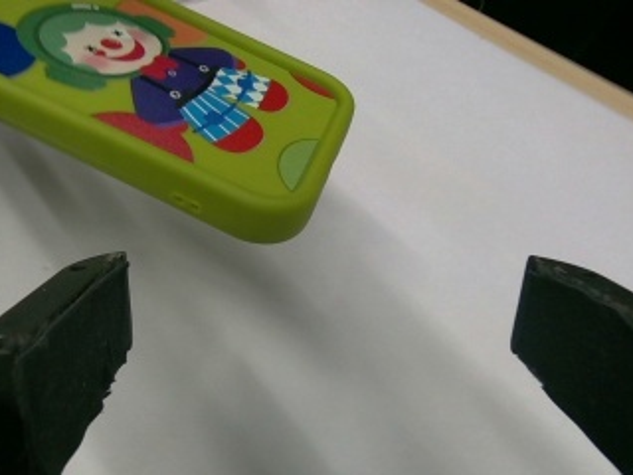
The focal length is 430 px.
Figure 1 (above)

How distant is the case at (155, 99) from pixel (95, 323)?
approx. 2.9 inches
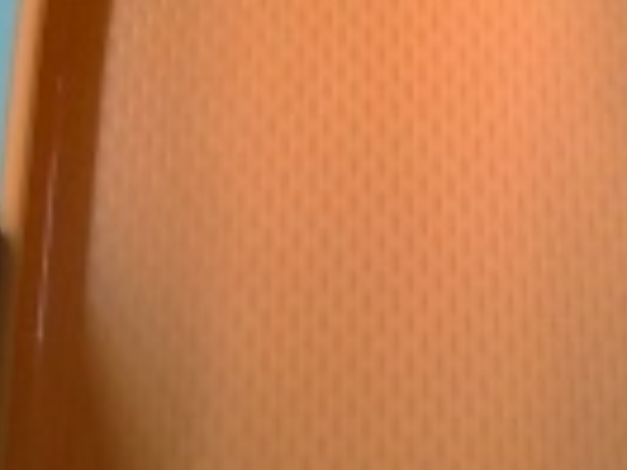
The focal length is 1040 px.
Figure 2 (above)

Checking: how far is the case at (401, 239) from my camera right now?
approx. 3.7 inches
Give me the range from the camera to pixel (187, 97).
approx. 3.8 inches
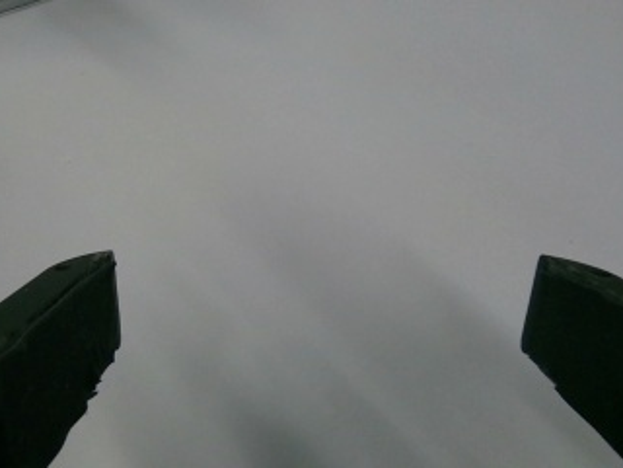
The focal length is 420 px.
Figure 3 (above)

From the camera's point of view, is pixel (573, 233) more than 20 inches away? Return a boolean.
false
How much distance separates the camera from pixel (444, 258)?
approx. 6.8 inches
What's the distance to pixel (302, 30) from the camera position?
approx. 10.6 inches
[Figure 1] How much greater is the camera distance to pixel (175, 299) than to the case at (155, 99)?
approx. 2.0 inches
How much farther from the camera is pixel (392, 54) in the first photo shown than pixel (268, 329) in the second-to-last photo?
9.1 inches
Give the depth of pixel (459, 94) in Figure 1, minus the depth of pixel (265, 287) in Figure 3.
5.8 inches
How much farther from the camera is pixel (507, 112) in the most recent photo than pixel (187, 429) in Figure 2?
5.5 inches
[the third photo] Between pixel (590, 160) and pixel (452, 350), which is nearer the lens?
pixel (452, 350)
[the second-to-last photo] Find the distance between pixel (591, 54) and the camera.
approx. 3.8 inches
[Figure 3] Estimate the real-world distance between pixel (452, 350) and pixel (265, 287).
approx. 2.7 inches
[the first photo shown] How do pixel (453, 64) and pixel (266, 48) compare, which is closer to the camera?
pixel (266, 48)
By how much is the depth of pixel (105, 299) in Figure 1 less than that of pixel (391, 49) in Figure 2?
1.0 inches
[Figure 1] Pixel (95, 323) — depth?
approx. 2.7 inches
